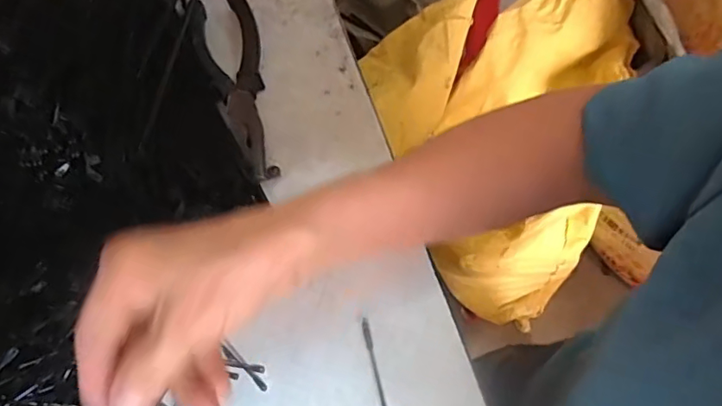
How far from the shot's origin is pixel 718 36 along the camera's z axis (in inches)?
28.24

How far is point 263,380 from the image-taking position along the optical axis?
31.8cm

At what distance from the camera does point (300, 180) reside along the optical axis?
1.231 ft

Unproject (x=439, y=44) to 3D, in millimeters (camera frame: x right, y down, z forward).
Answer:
(93, -187, 655)

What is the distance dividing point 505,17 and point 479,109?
14.1 centimetres

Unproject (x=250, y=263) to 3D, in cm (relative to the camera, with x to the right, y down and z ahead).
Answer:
(-4.7, 2.6, 23.4)

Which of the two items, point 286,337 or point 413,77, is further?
point 413,77

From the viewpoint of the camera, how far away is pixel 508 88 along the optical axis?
85.2cm

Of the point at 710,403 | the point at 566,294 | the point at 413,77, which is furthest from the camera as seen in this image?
the point at 566,294

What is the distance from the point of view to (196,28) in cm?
44.1

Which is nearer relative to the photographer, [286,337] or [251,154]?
[286,337]

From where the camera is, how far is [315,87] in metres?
0.42

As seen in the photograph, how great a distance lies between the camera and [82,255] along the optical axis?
13.39 inches

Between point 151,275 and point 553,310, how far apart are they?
3.256 ft

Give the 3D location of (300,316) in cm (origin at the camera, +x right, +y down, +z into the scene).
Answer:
(-3.7, 7.0, 33.3)

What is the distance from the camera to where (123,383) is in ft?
0.77

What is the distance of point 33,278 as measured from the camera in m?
0.33

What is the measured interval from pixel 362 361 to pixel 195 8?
31.0cm

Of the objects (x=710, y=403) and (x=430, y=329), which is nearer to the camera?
(x=710, y=403)

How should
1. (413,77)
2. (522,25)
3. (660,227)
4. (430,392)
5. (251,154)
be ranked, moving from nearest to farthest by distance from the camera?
(660,227), (430,392), (251,154), (413,77), (522,25)

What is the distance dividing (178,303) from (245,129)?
0.19 meters

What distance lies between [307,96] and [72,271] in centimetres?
20.1

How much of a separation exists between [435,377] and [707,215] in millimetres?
169
